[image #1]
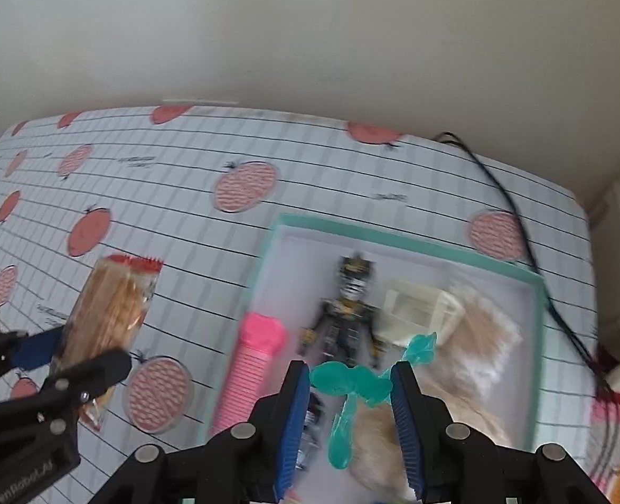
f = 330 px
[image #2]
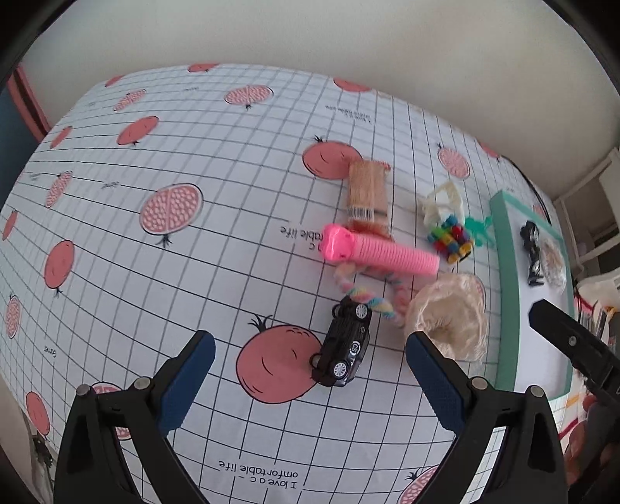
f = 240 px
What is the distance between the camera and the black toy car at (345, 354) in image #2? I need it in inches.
6.0 inches.
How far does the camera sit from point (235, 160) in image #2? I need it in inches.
9.1 inches or so.
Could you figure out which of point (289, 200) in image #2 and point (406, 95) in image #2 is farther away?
Probably point (406, 95) in image #2.
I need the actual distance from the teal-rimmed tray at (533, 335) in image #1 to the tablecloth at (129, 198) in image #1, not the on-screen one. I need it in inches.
Just about 16.9 inches.
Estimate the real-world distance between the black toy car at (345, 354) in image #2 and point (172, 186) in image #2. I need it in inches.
It comes to 9.0 inches.
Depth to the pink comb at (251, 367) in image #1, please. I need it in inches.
8.2 inches, roughly.
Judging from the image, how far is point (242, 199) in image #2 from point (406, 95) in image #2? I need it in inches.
Looks like 16.4 inches.
